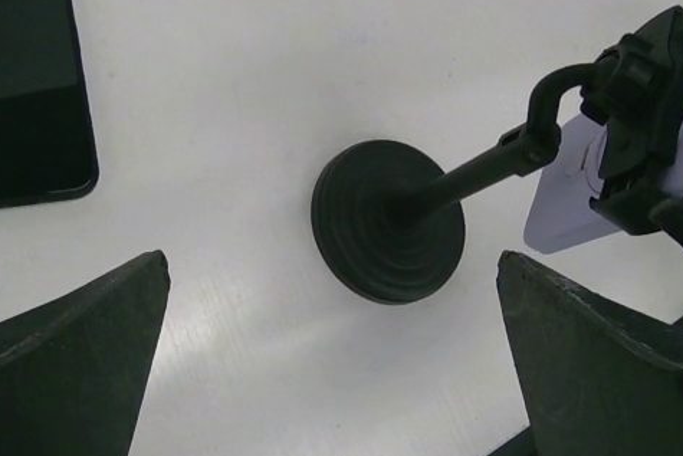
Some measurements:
<question>Along the gripper's axis, how far is the black phone ahead of the jaws?
A. 14.6cm
B. 5.8cm
C. 23.3cm
D. 9.2cm</question>
<answer>A. 14.6cm</answer>
<question>How far do I shift left or right to line up with the black phone?
A. right 17.3cm
B. left 17.3cm</question>
<answer>B. left 17.3cm</answer>
